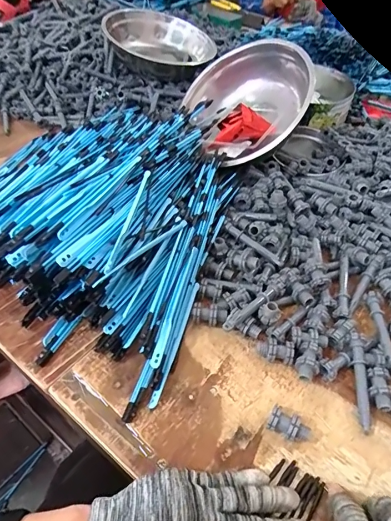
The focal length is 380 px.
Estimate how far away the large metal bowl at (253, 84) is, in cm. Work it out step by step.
Endpoints: (198, 126), (309, 56)
True span ≈ 20.7 cm
Span in pixels = √((309 − 198)² + (126 − 56)²) = 131 px
Distance from the camera = focal length × true span ÷ span in pixels = 380 × 20.7 ÷ 131 = 60.0 cm
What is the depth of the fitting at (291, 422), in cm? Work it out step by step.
Endpoints: (270, 416), (309, 435)
True span ≈ 4.0 cm
Span in pixels = √((309 − 270)² + (435 − 416)²) = 43 px
Distance from the camera = focal length × true span ÷ span in pixels = 380 × 4.0 ÷ 43 = 35.3 cm
